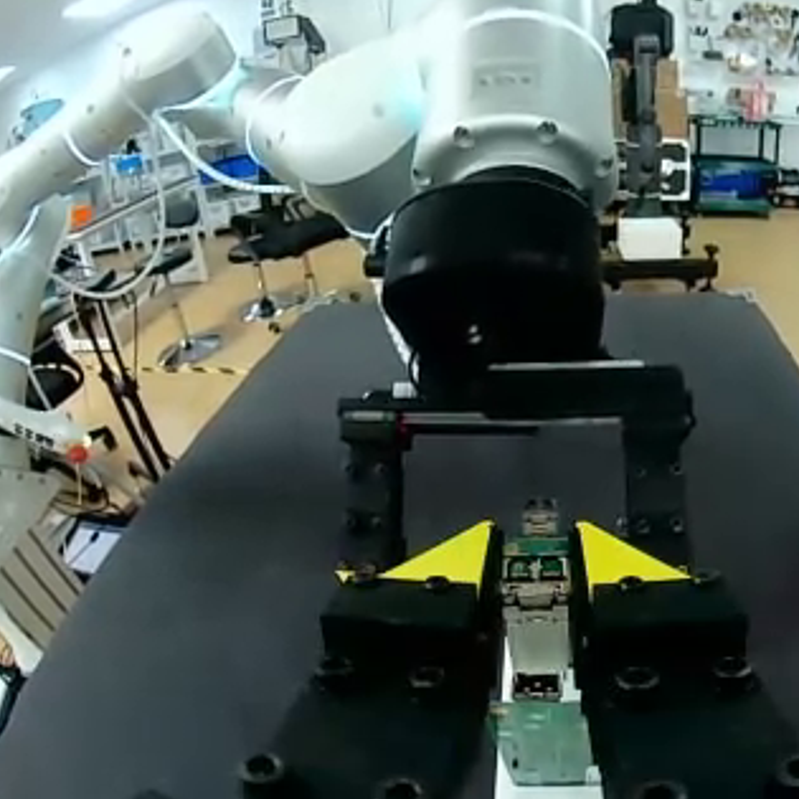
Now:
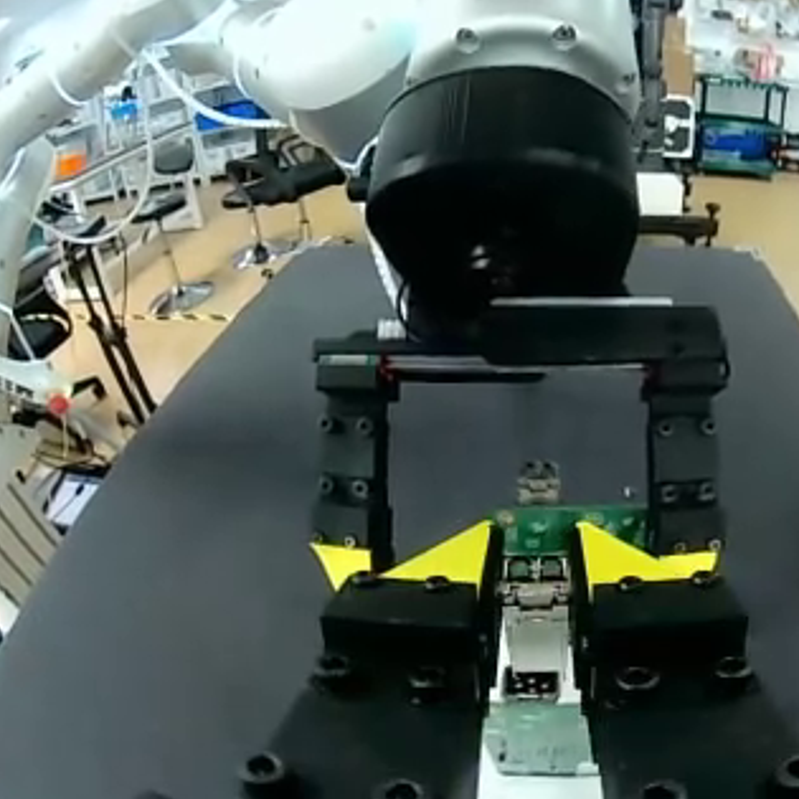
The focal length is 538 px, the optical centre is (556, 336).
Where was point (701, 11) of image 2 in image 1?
[692, 52]
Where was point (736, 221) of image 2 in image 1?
[735, 261]
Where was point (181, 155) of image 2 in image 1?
[186, 209]
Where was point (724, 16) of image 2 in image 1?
[714, 56]
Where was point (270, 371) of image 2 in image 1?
[284, 423]
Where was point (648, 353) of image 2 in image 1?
[623, 408]
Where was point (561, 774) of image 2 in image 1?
[572, 783]
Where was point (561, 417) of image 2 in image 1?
[566, 461]
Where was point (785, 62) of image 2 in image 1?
[776, 98]
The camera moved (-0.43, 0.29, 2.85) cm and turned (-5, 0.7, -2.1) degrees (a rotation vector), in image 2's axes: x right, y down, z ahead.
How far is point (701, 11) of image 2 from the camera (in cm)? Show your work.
In image 1: (692, 52)
Lens distortion: too large to triangulate
Estimated depth ~ 345.8 cm
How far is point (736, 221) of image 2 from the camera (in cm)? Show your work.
In image 1: (735, 261)
Lens distortion: too large to triangulate
Estimated depth ~ 286.0 cm
